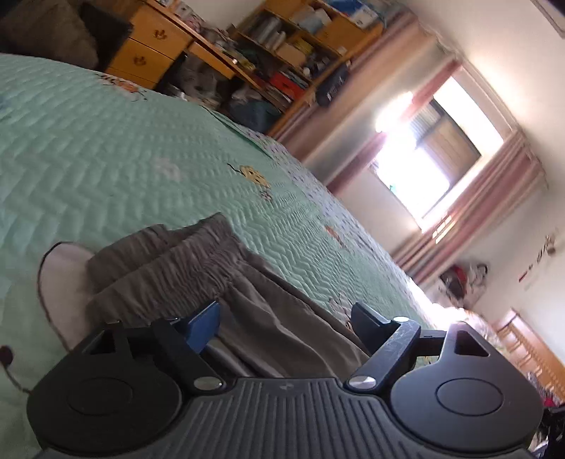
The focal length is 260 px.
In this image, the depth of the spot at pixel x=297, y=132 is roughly 214.8cm.
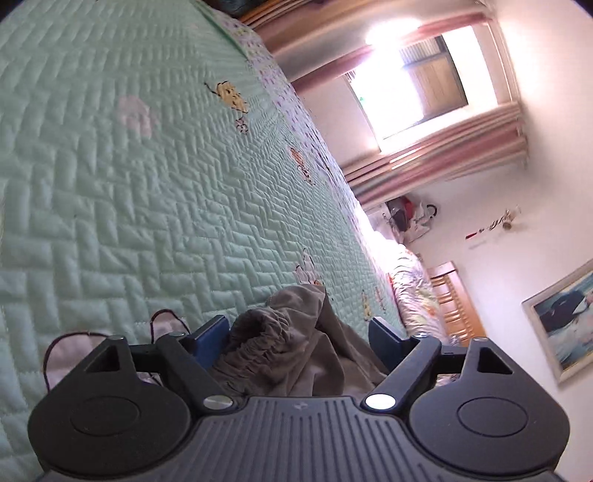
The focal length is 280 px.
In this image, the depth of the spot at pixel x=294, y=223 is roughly 43.9cm.
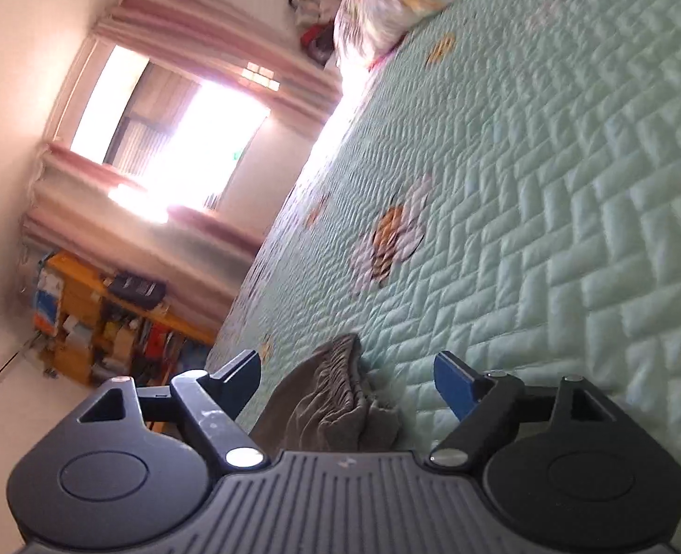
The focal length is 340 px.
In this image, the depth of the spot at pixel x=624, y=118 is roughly 9.8cm.
